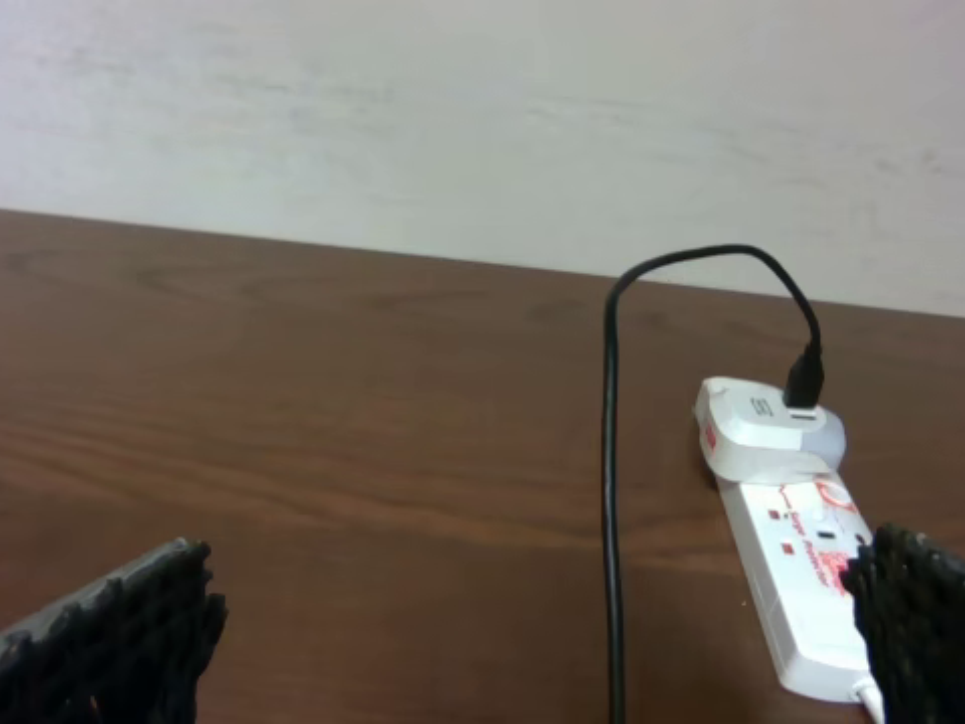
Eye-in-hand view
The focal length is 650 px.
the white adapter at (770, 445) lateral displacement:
right: 13 centimeters
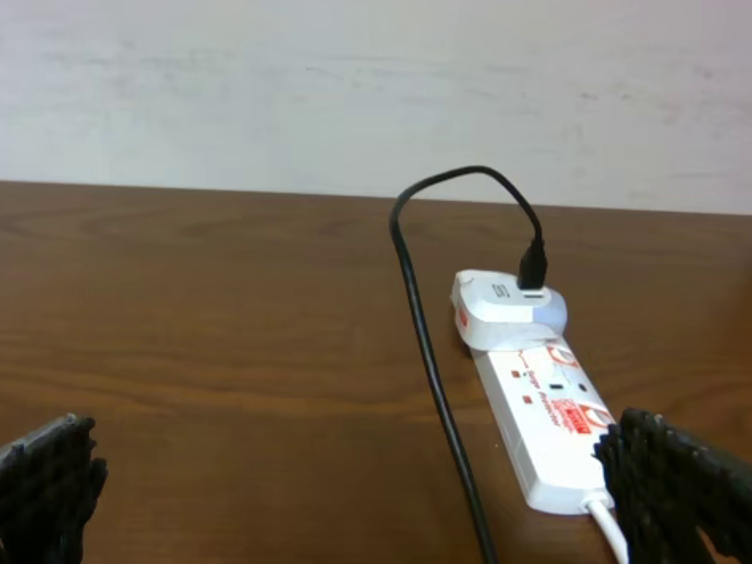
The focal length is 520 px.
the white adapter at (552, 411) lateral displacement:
right: 12 centimeters
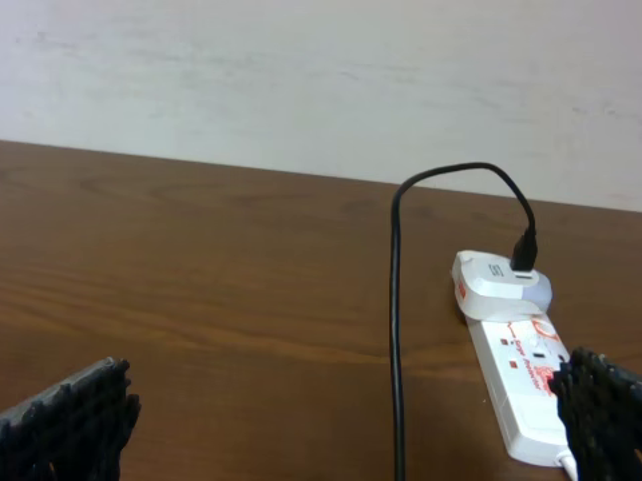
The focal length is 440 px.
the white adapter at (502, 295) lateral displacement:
right: 13 centimeters
